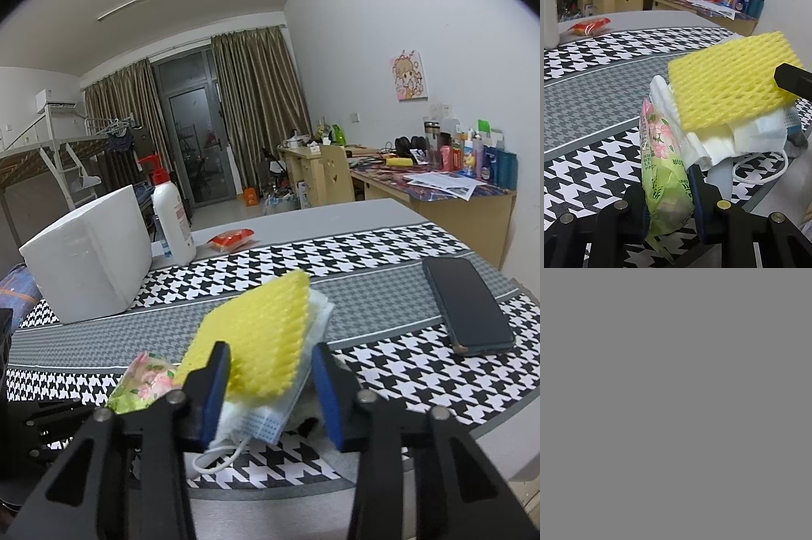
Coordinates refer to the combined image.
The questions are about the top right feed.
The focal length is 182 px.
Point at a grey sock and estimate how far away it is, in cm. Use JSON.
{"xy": [797, 141], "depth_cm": 17.5}
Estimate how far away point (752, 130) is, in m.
0.12
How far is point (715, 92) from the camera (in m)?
0.13
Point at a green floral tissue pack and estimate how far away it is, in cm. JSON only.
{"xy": [662, 168], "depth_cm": 9.1}
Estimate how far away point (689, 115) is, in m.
0.13
